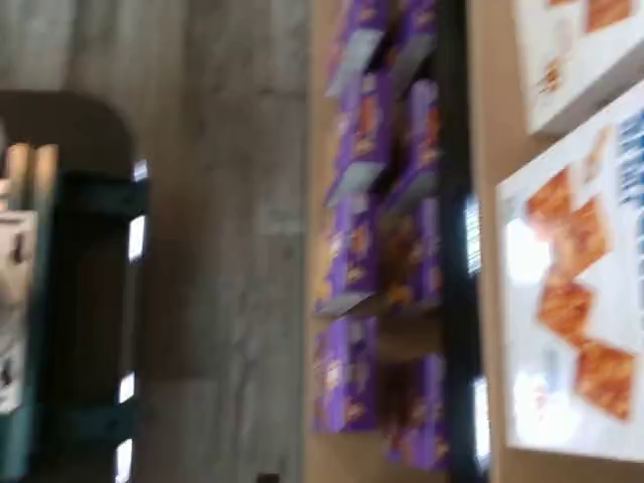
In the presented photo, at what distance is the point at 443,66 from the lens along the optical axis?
16.24 inches

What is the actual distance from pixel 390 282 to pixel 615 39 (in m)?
0.711

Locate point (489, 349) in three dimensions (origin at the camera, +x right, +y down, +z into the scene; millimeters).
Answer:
(85, 52, 326)

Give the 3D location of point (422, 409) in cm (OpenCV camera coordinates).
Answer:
(12.1, 20.7, 80.5)

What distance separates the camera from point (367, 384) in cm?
76.2

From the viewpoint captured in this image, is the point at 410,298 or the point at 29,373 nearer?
the point at 29,373

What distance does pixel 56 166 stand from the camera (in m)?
0.642

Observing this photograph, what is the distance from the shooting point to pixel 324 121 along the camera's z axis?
41.75 inches

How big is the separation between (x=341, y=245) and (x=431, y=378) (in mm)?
209

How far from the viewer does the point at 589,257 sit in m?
0.255

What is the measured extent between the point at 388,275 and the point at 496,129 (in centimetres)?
64.6

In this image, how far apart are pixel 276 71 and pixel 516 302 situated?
0.944 m

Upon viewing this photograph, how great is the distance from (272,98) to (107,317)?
60.8 cm

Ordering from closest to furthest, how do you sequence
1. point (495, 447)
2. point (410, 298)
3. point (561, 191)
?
point (561, 191), point (495, 447), point (410, 298)

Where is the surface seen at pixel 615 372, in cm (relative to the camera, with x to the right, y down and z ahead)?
(10.9, 4.6, 23.3)

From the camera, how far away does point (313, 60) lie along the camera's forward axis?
1.105 metres

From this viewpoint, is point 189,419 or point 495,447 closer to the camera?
point 495,447

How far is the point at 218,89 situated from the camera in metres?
1.128

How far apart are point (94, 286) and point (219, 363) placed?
1.196 ft

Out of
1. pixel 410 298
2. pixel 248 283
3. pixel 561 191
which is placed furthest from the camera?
pixel 248 283

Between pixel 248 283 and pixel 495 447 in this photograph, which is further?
pixel 248 283

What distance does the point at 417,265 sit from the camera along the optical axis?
2.835 ft

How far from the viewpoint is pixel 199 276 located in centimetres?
103.4
